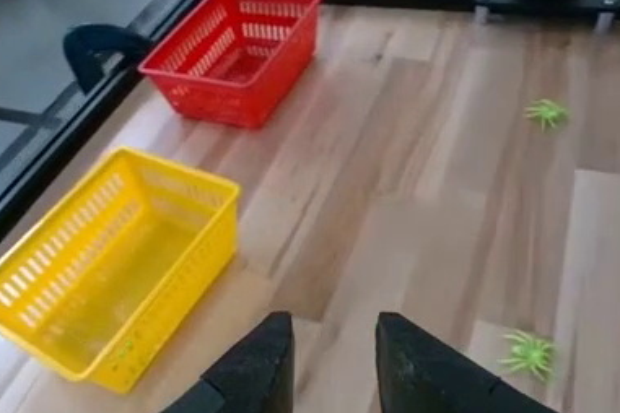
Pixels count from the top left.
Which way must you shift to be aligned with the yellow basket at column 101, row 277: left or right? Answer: I'm going with left.
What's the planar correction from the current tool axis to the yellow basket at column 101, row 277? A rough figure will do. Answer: Move 15 centimetres left and 9 centimetres down.
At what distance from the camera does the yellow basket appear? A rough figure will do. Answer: It's about 38 centimetres away.
